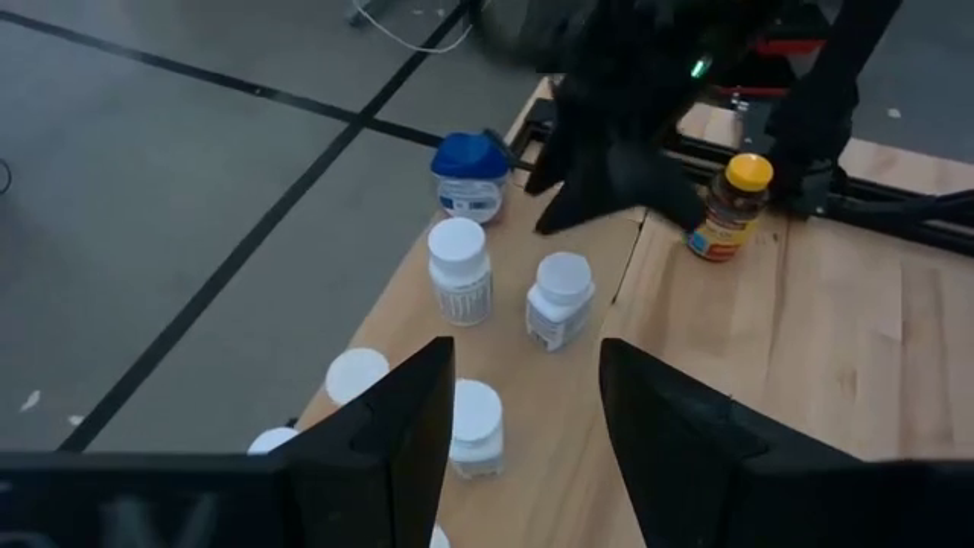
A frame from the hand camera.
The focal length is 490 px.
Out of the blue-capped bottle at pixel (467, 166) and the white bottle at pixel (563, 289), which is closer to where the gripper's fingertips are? the white bottle
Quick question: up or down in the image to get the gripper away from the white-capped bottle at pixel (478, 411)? up
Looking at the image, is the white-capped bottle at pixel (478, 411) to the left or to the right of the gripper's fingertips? left
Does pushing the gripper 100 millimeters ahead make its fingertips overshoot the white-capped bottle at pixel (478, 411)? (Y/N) N
